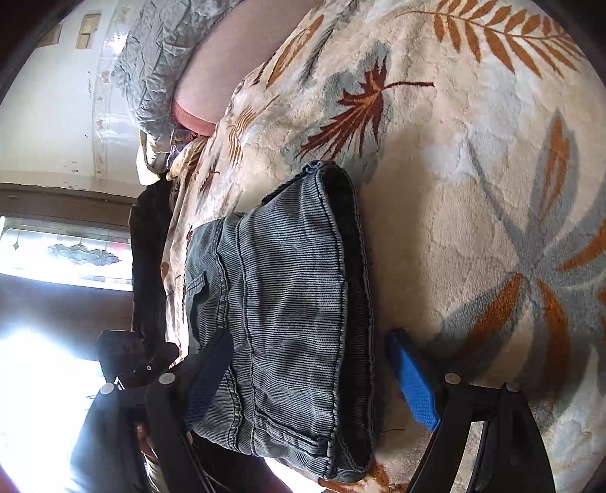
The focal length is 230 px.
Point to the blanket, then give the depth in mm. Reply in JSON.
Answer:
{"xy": [474, 190], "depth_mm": 82}

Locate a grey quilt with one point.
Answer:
(159, 65)

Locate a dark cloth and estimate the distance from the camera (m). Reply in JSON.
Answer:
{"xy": [148, 243], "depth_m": 0.670}

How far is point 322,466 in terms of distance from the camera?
3.43 inches

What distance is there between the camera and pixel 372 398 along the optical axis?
100 mm

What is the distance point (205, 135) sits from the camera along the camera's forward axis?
60.4 centimetres

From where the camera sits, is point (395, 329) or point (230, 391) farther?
point (230, 391)

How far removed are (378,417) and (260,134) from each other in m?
0.27

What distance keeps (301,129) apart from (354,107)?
65 mm

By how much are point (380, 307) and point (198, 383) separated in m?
0.09

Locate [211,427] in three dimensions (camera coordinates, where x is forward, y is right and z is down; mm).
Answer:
(153, -82, 138)

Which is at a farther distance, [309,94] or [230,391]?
[309,94]

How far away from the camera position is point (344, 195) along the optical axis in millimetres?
125

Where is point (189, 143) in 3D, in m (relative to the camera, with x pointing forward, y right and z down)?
(0.626, -0.392, -0.413)

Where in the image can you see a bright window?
[57,250]

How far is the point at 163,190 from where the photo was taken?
30.88 inches

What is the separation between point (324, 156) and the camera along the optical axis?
0.17 m

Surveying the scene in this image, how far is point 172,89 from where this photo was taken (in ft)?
1.44

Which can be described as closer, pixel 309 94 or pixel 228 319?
pixel 228 319

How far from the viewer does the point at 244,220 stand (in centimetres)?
14.6

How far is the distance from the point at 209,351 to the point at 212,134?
0.72m

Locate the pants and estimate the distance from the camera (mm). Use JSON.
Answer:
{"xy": [288, 311], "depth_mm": 123}
